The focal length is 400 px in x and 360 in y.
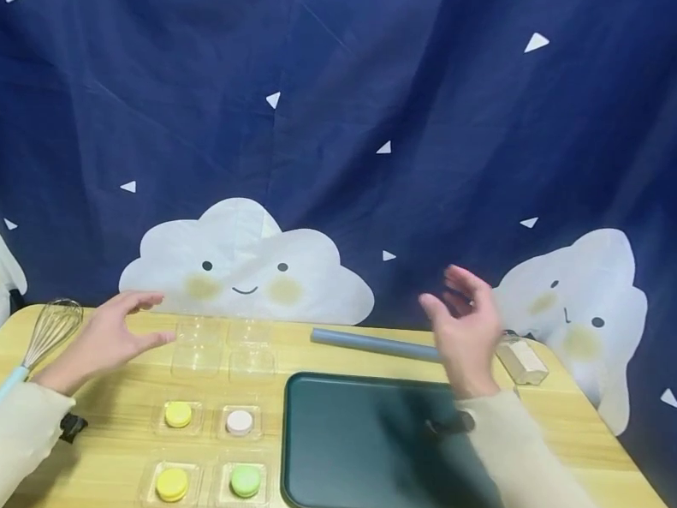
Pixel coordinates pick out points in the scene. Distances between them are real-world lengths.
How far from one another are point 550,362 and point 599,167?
0.37 m

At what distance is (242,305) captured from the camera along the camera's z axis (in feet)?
2.33

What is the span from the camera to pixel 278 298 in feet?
2.35

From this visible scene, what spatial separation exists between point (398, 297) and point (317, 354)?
0.19 meters

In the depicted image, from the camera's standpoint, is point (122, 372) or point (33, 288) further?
point (33, 288)

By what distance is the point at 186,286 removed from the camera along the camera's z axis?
2.233 ft

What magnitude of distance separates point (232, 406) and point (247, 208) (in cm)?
33.6

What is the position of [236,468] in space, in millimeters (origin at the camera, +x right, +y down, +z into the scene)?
(-129, 305, 486)

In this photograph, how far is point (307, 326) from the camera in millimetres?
734

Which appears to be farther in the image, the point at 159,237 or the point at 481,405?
the point at 159,237

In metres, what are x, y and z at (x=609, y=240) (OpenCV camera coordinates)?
(0.432, -0.023, 0.726)

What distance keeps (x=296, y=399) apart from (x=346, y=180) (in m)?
0.37

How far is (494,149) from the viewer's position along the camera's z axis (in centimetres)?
61.6

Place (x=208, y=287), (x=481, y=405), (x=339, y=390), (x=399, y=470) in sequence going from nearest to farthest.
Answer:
1. (x=481, y=405)
2. (x=399, y=470)
3. (x=339, y=390)
4. (x=208, y=287)

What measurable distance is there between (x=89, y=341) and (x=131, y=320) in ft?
0.93

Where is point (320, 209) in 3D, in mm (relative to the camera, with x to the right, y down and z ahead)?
(-30, -78, 644)

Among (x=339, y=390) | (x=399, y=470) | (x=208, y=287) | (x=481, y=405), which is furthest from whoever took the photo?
(x=208, y=287)

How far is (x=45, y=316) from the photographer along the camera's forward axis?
0.60 meters

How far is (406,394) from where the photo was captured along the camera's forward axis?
64.1 centimetres

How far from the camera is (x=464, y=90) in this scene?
1.859ft

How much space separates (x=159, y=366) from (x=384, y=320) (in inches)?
16.37

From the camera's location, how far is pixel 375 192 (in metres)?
0.64

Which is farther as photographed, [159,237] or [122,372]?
[159,237]
